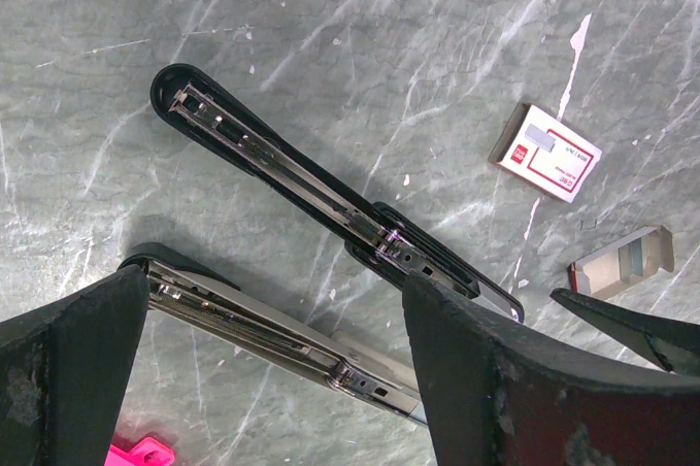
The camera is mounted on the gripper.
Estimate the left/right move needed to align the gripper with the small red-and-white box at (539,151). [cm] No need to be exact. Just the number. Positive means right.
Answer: 16
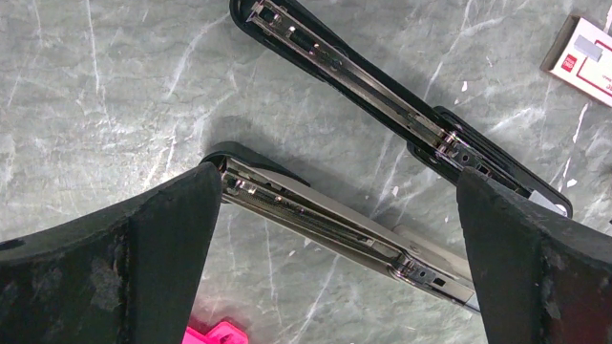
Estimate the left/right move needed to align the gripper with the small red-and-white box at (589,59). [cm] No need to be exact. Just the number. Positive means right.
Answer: 16
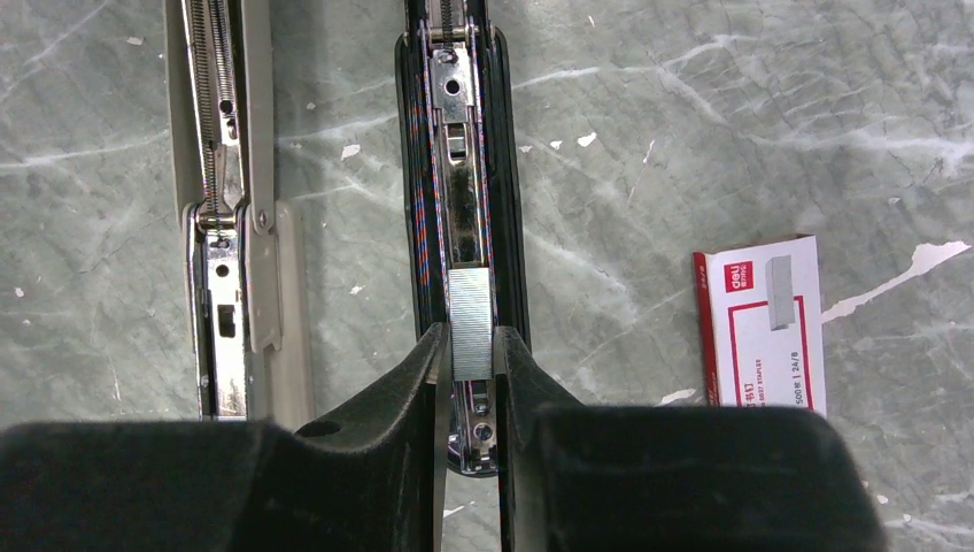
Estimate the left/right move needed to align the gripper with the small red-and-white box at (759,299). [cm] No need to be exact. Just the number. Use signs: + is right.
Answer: 10
